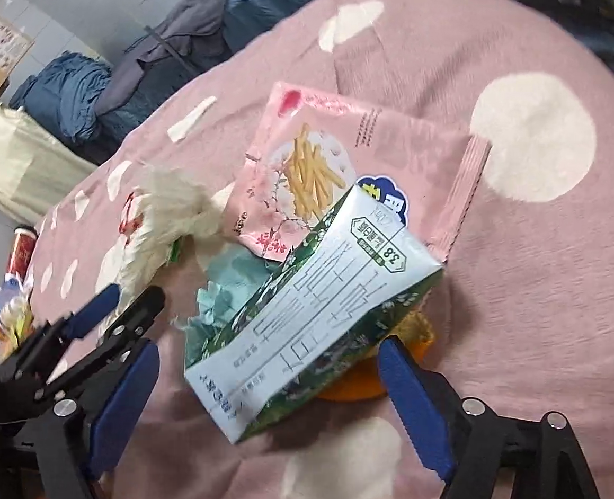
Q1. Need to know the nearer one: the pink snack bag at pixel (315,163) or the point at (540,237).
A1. The point at (540,237) is closest.

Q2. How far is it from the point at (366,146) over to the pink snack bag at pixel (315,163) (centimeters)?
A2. Around 3.0 cm, point to point.

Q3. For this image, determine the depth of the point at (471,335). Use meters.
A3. About 0.123 m.

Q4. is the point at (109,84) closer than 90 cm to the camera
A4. No

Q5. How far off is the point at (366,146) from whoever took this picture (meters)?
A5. That's 0.158 m.

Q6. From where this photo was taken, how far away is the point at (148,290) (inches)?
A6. Depth: 7.7 in.

